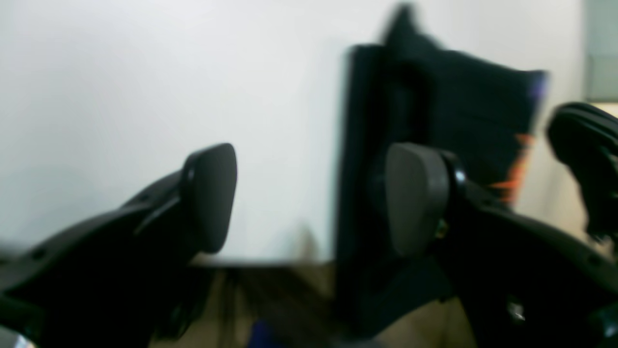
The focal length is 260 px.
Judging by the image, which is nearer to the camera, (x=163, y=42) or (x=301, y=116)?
(x=163, y=42)

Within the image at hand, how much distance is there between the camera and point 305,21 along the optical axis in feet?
0.583

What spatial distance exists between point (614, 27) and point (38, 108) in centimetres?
89.2

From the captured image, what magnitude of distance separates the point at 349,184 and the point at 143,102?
0.147 meters

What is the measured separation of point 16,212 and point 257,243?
116mm

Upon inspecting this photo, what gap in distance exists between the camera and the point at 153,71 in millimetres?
135

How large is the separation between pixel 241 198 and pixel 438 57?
0.756 ft

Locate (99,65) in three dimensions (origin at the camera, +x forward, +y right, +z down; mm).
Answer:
(123, -102, -53)

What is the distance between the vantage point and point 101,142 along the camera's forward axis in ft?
0.414

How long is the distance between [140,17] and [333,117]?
128 mm

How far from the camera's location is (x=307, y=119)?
0.188 m

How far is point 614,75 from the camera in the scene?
54.1 centimetres

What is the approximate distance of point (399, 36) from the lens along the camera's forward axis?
8.85 inches

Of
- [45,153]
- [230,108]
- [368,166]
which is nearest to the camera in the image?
[45,153]

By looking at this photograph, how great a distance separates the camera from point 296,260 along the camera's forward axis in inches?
7.73

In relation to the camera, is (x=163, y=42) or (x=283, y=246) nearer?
(x=163, y=42)

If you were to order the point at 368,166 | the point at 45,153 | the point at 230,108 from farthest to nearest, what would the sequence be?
the point at 368,166
the point at 230,108
the point at 45,153

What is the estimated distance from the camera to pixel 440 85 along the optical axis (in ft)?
0.852

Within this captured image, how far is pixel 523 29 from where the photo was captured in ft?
1.170

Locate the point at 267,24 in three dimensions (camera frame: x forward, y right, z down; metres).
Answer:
(0.164, -0.029, -0.096)

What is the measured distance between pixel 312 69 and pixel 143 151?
119 millimetres

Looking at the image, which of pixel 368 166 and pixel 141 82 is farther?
pixel 368 166

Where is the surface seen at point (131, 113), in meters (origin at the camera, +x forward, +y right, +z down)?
(0.132, -0.092, -0.032)
